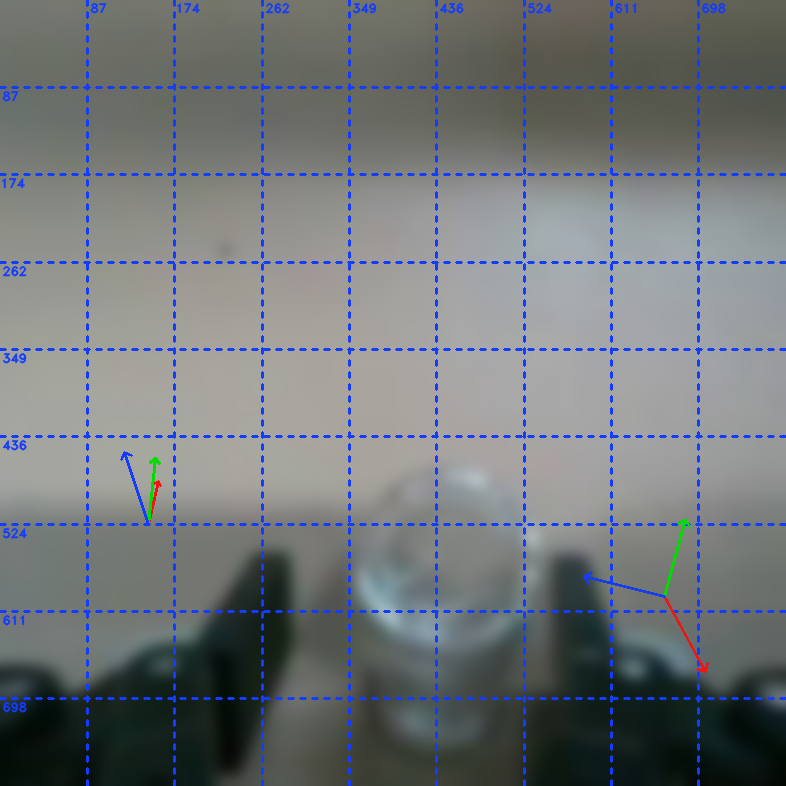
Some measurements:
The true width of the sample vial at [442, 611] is 2.7 centimeters.
